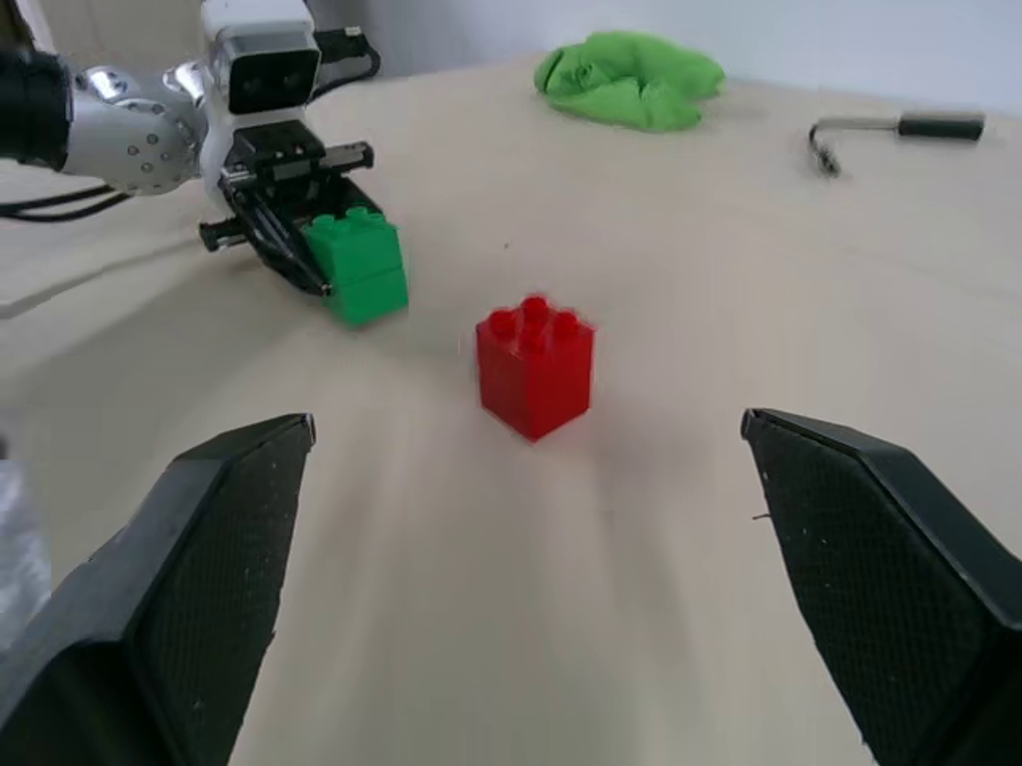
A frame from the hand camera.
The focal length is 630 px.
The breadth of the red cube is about 4 cm.
